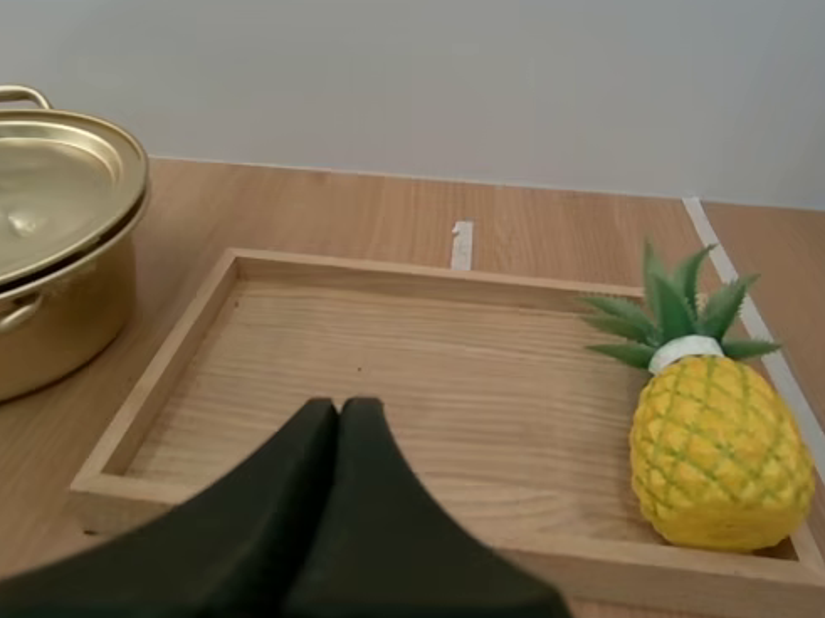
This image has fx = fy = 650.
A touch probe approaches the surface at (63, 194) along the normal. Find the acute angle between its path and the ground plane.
~80°
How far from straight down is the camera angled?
~52°
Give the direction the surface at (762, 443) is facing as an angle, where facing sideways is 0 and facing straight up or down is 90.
~69°
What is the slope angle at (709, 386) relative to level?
~20°
